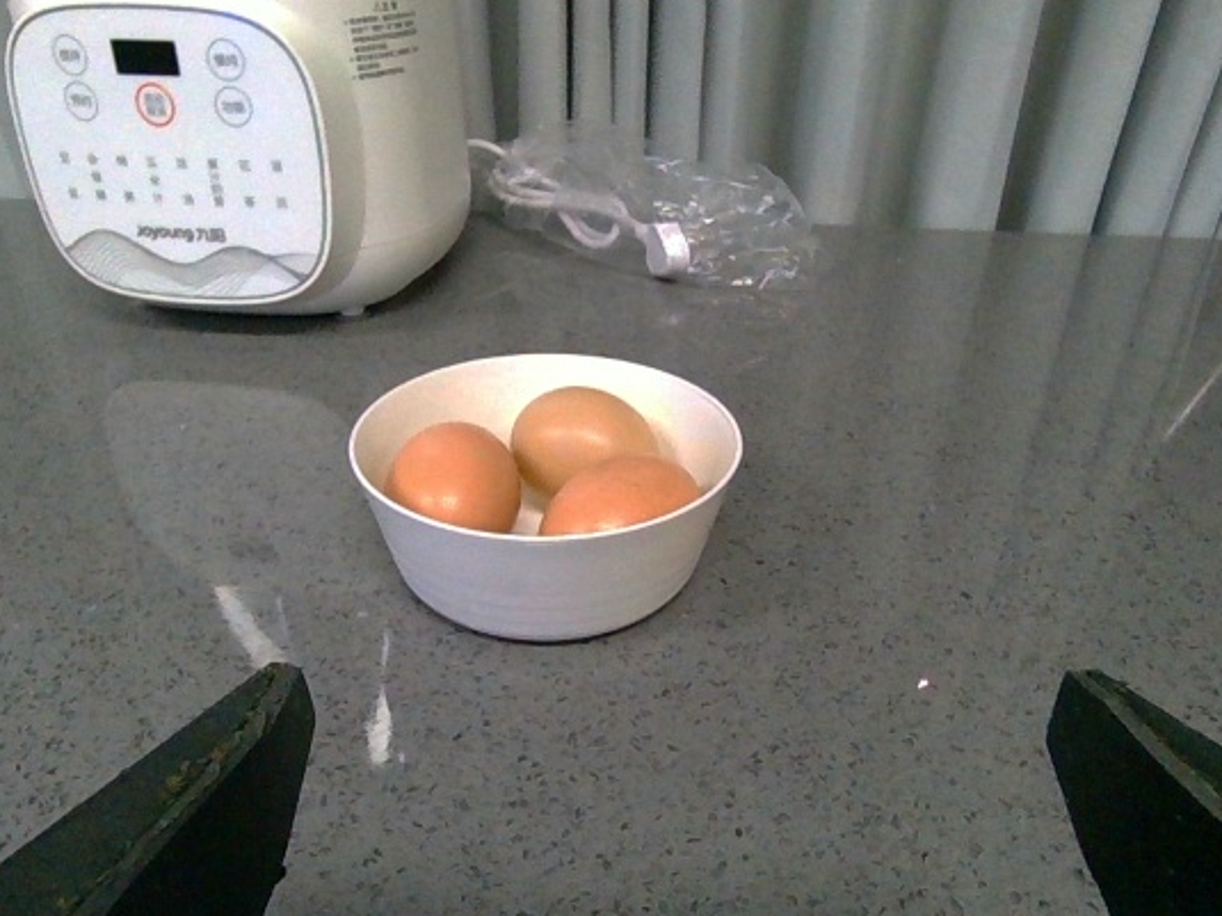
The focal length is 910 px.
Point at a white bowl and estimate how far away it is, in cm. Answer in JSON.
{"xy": [521, 585], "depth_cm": 24.2}
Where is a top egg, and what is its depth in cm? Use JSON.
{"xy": [572, 430], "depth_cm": 29.3}
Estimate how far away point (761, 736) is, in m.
0.23
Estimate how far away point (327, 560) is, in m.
0.30
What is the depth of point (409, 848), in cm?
20.4
